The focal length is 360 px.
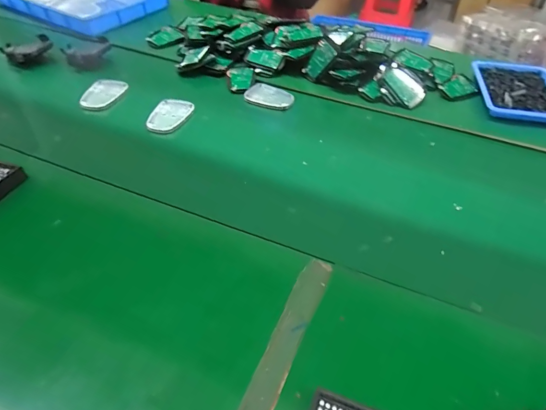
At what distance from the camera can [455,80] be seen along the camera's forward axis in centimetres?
78.3

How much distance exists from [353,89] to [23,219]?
0.628 metres

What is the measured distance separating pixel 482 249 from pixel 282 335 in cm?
42.6

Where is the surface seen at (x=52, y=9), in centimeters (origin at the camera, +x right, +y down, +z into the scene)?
(-63.3, -56.5, 107.5)

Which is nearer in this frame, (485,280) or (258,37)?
(485,280)

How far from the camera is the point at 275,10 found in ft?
4.166

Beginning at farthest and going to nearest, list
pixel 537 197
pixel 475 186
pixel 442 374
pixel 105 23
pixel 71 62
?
pixel 105 23 > pixel 71 62 > pixel 475 186 > pixel 537 197 > pixel 442 374

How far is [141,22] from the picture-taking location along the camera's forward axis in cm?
111.5

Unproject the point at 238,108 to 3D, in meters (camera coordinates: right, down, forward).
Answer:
(-0.070, -0.203, 0.752)

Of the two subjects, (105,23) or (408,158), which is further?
(105,23)

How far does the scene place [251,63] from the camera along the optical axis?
865 mm

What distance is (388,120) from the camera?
0.696 meters

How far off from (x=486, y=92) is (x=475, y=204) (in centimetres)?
28.3

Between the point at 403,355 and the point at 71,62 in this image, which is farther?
the point at 71,62

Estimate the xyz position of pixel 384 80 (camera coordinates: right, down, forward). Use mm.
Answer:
(241, -268, 747)

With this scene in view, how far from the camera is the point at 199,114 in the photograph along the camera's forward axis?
0.731 meters

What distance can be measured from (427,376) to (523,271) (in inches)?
13.06

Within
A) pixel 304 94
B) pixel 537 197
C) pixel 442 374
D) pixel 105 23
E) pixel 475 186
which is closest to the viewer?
pixel 442 374

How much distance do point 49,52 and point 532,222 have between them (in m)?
1.111

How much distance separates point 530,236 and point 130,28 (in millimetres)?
1163

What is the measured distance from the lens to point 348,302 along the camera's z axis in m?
0.416

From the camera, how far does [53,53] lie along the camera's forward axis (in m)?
0.916

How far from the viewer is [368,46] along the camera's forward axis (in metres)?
0.781
